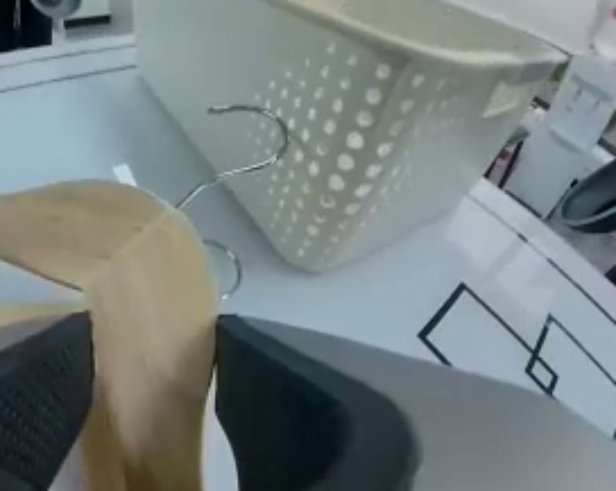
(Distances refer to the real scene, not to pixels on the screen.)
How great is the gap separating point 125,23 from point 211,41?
317.8cm

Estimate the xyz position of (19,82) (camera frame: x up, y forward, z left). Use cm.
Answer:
(17.6, 26.2, 31.6)

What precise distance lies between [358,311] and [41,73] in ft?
1.372

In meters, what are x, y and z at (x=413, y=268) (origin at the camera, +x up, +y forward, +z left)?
(-0.017, 0.264, -0.074)

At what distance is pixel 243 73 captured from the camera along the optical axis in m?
0.183

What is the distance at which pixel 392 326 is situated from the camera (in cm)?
22.7

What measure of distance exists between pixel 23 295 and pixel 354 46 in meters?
0.209

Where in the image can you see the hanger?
[118,256]

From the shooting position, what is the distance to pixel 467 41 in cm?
29.0

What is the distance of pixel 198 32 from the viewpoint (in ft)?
0.658

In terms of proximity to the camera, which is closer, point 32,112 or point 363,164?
point 363,164

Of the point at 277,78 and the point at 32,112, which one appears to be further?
the point at 32,112

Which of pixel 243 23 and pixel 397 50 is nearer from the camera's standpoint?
pixel 397 50

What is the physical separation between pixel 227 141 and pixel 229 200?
0.045 m

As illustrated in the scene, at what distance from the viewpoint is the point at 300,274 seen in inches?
8.99

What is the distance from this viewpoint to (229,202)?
248 millimetres

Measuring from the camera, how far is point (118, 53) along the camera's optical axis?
0.366 meters

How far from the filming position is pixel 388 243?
0.850 feet
